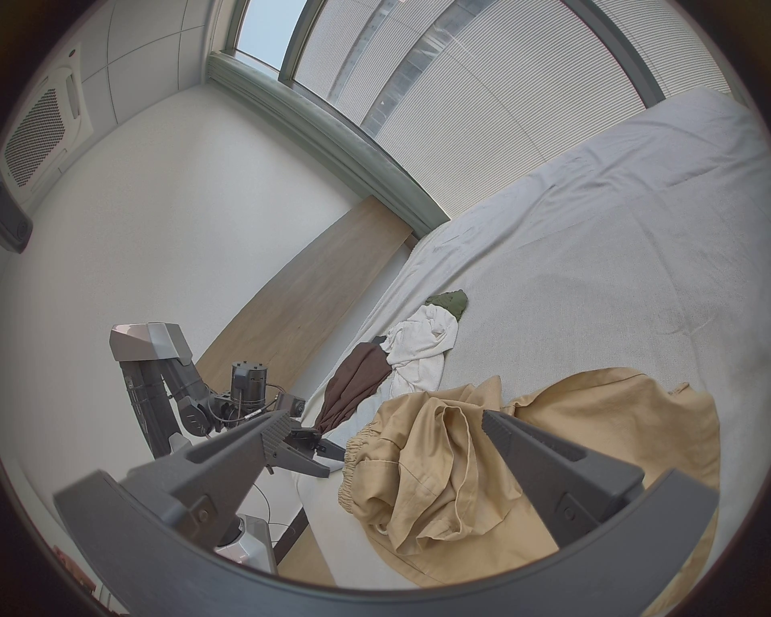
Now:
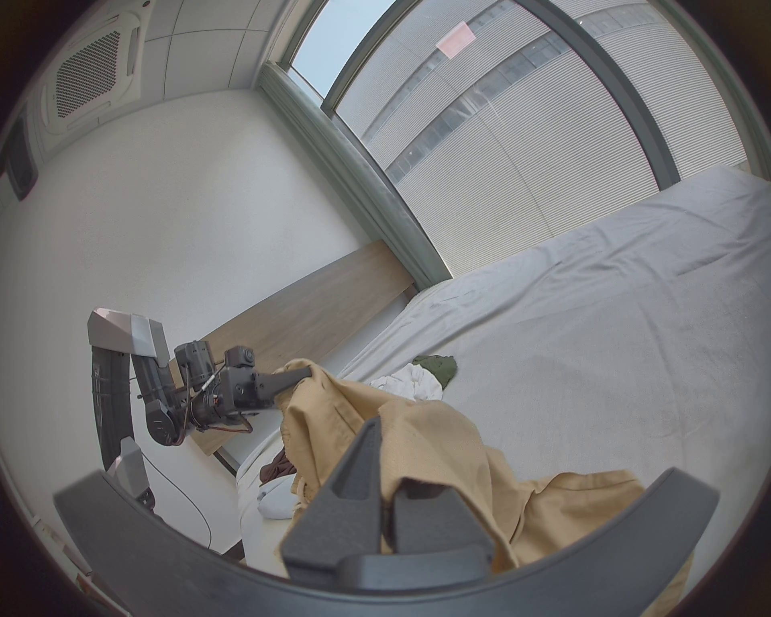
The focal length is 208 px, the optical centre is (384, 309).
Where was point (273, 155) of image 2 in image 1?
[243, 139]
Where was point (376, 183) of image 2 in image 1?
[354, 140]
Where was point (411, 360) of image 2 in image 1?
[423, 302]
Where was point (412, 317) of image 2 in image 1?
[417, 264]
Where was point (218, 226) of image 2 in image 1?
[208, 222]
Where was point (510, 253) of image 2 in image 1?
[504, 185]
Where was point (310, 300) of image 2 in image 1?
[315, 269]
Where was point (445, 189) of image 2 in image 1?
[426, 131]
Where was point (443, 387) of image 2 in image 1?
[458, 319]
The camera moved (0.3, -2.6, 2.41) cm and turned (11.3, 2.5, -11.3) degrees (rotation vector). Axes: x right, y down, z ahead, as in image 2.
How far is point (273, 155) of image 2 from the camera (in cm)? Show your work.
Same point in image 1: (243, 139)
Lens distortion: too large to triangulate
Depth ≈ 116.8 cm
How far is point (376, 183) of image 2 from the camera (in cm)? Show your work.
Same point in image 1: (354, 140)
Lens distortion: too large to triangulate
Depth ≈ 118.8 cm
